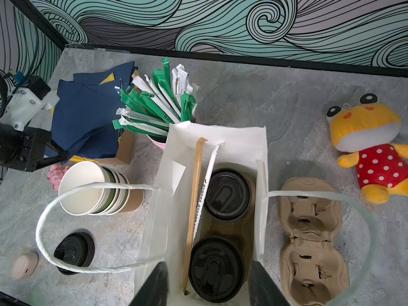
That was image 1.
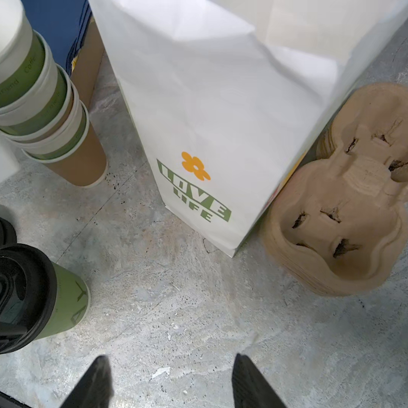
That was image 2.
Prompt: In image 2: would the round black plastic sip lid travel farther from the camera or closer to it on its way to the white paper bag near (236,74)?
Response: closer

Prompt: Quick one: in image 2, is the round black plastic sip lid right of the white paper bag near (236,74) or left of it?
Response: left

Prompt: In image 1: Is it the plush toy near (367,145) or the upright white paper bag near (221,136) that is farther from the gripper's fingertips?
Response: the plush toy

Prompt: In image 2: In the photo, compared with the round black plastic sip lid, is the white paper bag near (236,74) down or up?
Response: up

